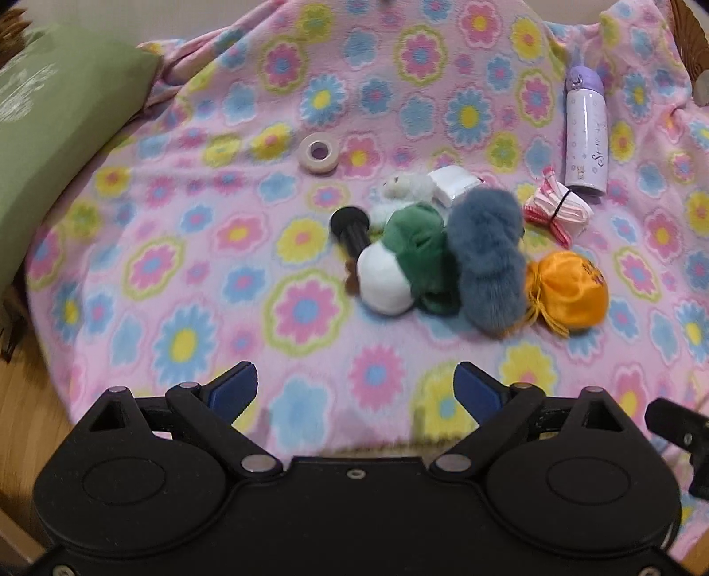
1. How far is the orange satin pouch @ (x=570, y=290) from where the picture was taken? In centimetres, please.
Maybe 22cm.
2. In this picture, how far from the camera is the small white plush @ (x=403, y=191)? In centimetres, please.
The depth is 31cm.
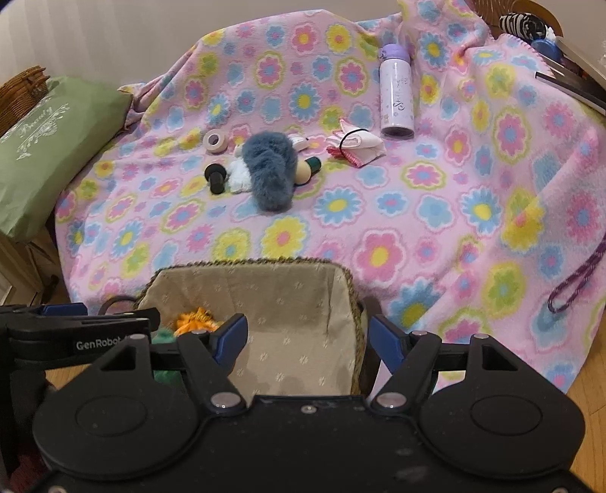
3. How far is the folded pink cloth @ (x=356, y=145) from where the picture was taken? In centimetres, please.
Maybe 40cm.
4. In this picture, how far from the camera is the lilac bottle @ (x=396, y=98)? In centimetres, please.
The depth is 44cm.
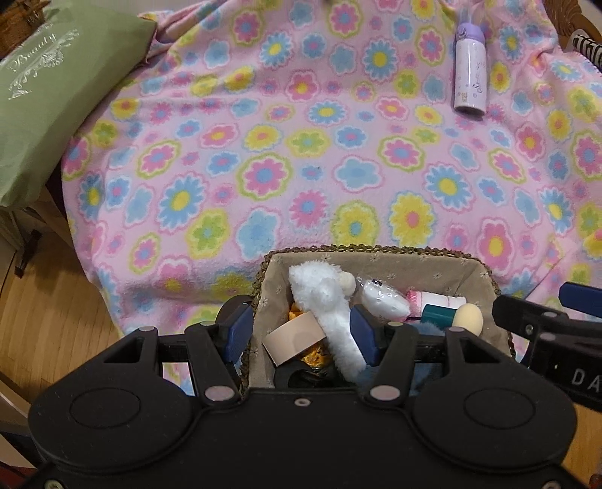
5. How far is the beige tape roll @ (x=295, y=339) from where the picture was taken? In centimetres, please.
Maybe 20cm.
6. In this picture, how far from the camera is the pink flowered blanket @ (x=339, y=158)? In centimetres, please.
The depth is 35cm.
